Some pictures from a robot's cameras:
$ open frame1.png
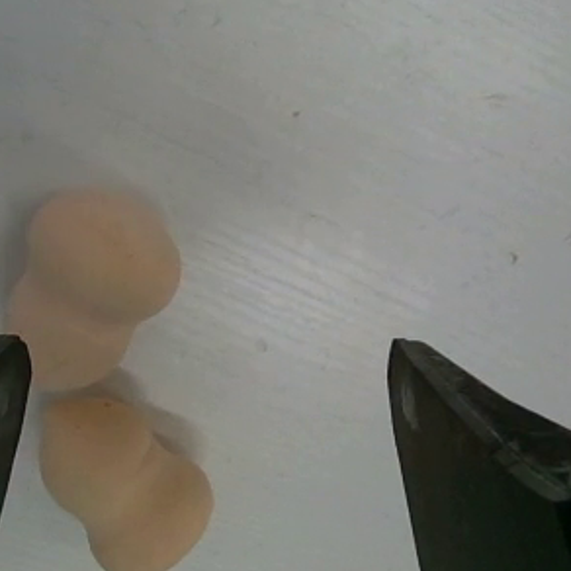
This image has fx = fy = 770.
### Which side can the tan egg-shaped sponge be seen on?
left

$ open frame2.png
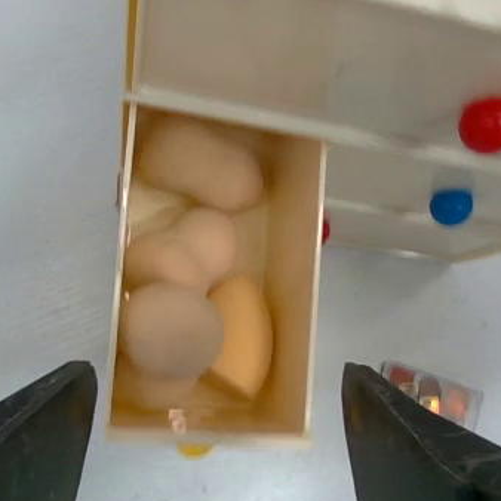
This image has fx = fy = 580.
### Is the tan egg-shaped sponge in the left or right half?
left

